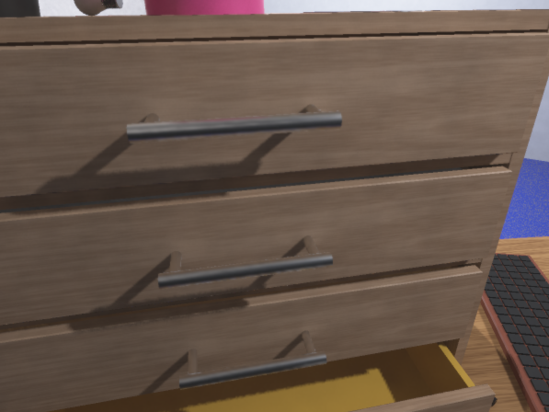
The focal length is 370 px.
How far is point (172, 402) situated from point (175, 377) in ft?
0.451

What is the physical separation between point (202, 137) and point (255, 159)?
0.182ft

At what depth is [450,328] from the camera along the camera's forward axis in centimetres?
38.8

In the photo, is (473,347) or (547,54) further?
(473,347)

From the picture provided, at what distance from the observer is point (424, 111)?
271 mm

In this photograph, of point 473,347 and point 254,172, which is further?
point 473,347

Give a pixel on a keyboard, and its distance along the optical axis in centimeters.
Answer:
(534, 336), 53.3 centimeters

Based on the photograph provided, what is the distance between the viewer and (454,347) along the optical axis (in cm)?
42.8

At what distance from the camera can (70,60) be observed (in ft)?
0.713

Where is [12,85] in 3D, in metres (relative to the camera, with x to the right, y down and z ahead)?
(-0.151, -0.070, 0.218)

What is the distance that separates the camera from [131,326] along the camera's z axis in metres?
0.311

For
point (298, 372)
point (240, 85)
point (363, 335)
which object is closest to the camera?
point (240, 85)

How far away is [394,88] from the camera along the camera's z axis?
0.260 m

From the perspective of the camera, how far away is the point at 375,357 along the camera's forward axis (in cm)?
50.5

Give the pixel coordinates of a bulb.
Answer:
[96,0]

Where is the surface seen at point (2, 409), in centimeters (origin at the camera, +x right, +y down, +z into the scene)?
(-23.5, 17.6, 32.7)

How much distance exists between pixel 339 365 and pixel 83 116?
427 mm

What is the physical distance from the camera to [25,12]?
0.818 feet

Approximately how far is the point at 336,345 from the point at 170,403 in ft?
0.750
